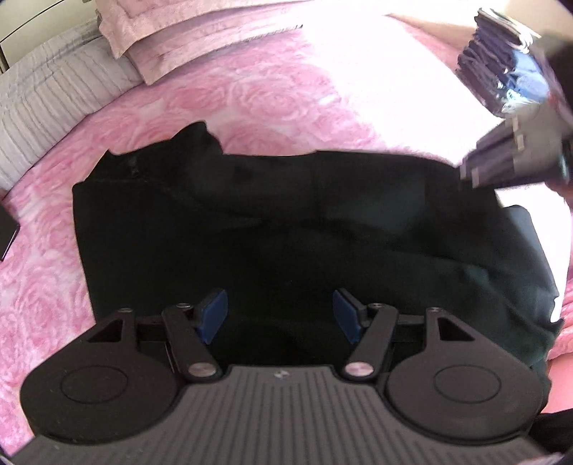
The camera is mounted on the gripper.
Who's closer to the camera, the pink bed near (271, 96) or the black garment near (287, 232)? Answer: Should be the black garment.
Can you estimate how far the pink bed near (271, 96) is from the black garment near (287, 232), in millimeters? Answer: I get 240 mm.
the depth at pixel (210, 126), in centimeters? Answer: It's about 32.5 cm away.
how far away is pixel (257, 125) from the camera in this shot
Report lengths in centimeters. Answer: Maybe 32.8 cm.
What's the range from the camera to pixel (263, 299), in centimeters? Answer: Looks like 21.3 cm.
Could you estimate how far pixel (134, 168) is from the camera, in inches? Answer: 10.6 in.
